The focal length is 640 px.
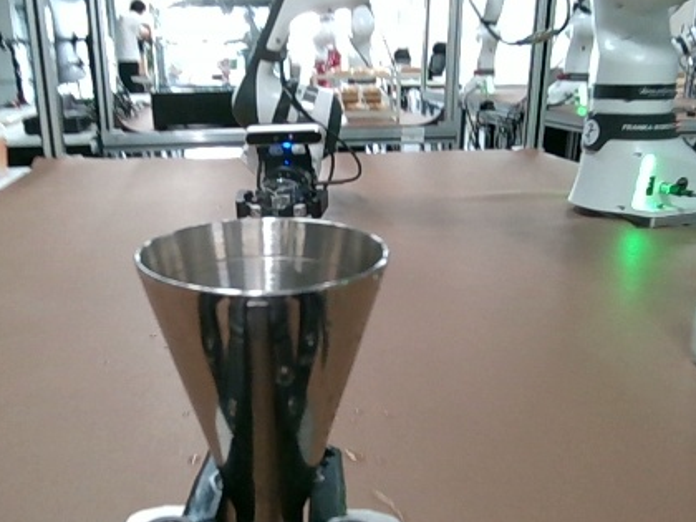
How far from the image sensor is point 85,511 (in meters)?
0.331

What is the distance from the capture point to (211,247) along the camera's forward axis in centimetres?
12.9

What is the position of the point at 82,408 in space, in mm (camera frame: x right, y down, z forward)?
(-183, 101, 430)

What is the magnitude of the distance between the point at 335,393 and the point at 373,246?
0.027 m

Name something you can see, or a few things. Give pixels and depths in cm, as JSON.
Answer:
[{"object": "steel jigger", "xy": [261, 357], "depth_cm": 9.7}]

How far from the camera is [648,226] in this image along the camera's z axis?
0.917 metres

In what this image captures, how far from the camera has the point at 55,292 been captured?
64.6 cm

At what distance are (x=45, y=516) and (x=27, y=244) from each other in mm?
571

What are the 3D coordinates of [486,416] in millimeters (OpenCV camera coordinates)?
(92, 104, 433)

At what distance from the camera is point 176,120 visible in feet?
6.881

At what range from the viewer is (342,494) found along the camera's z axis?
0.138 m

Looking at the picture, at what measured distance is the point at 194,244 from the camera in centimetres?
12.7

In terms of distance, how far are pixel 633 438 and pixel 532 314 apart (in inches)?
8.17

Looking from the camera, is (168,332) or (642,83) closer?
(168,332)

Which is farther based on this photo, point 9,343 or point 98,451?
point 9,343

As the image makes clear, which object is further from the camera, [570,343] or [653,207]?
[653,207]

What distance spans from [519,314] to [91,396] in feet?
1.250

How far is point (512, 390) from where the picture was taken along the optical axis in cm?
46.9
